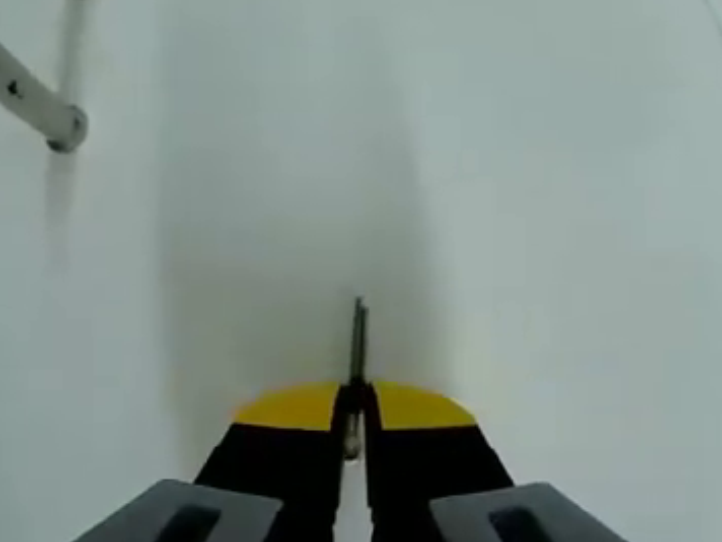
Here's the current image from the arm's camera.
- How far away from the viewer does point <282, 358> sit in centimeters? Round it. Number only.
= 13
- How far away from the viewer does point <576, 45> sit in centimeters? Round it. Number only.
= 15
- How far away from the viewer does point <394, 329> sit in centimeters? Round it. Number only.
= 13
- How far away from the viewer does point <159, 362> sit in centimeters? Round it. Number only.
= 13
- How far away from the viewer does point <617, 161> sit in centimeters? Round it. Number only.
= 15
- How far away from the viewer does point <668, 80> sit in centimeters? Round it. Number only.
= 15
